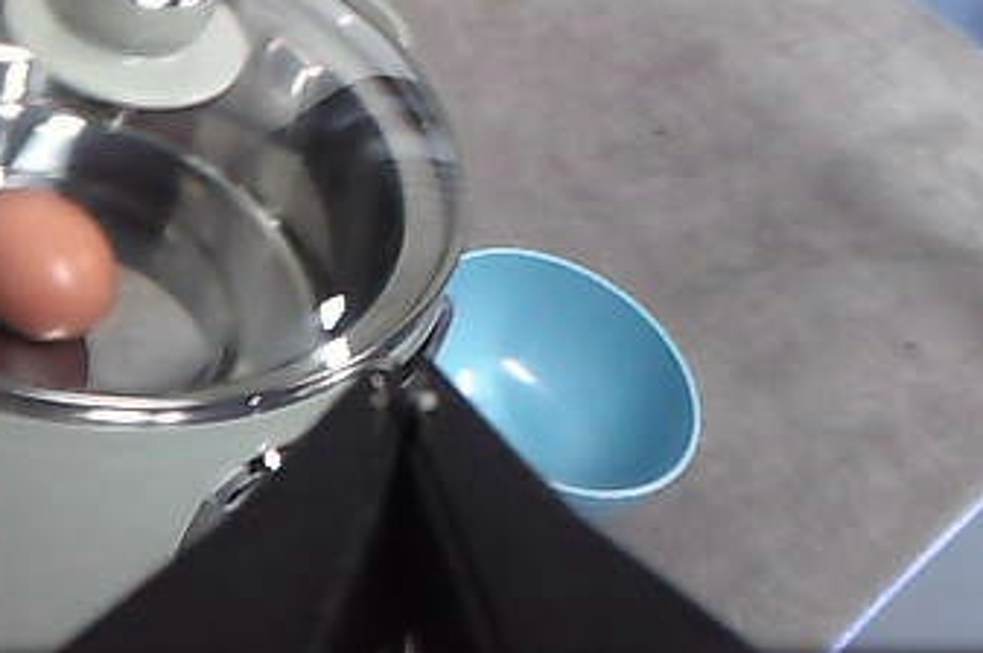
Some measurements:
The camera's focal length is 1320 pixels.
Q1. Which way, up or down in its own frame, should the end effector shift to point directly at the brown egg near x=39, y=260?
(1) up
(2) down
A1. (2) down

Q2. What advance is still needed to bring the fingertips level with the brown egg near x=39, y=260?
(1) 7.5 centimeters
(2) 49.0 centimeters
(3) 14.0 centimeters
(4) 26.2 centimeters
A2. (4) 26.2 centimeters

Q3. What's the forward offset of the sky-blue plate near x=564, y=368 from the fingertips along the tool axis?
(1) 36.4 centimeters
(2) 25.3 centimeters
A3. (1) 36.4 centimeters

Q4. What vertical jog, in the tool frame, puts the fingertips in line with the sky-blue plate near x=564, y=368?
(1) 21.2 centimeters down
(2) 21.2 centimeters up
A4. (1) 21.2 centimeters down

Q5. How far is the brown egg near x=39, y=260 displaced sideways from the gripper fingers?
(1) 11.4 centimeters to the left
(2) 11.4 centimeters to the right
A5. (1) 11.4 centimeters to the left

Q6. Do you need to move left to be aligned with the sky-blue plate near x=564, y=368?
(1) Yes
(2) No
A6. (2) No

